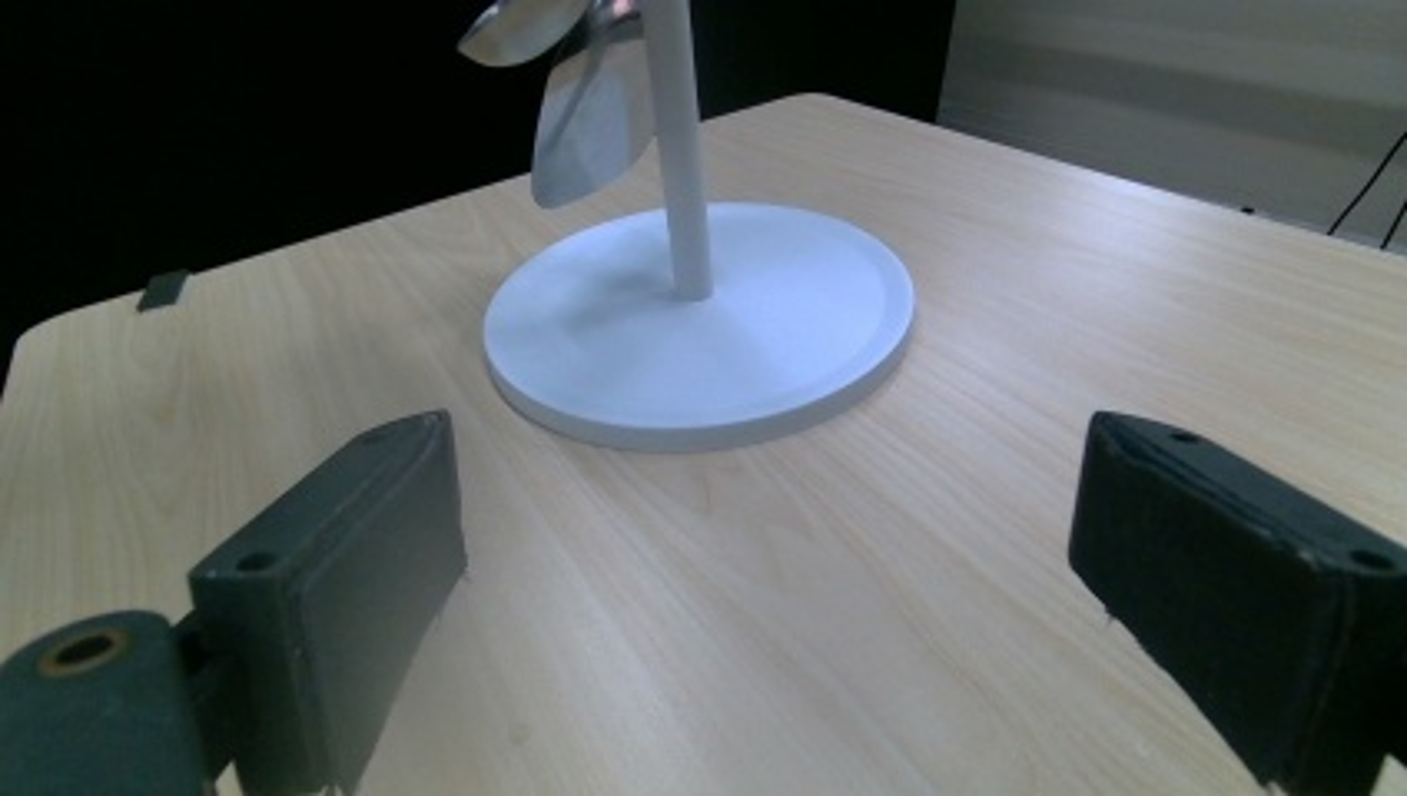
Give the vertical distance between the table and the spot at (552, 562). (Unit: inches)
It's 0.0 inches up.
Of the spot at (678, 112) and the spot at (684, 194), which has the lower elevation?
The spot at (684, 194) is lower.
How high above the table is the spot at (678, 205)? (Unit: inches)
Its height is 2.4 inches.
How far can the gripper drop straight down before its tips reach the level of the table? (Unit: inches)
I'd estimate 4.5 inches.
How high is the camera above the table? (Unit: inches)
It's 7.5 inches up.
